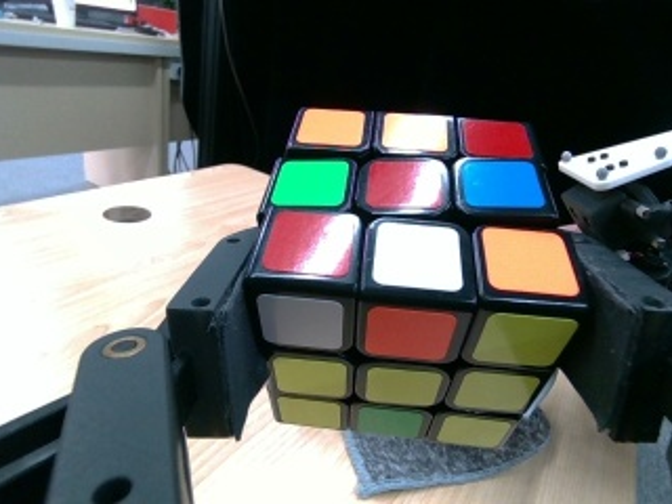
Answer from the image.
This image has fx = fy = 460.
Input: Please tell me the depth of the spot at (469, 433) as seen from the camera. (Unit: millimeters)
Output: 113
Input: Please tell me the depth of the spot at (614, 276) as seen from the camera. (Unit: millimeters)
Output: 79
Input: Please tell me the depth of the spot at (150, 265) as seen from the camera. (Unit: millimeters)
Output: 414
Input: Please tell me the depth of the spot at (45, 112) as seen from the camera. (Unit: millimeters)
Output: 1474
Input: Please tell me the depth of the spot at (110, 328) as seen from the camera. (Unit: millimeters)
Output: 330
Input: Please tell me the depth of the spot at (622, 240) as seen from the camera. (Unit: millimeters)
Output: 247
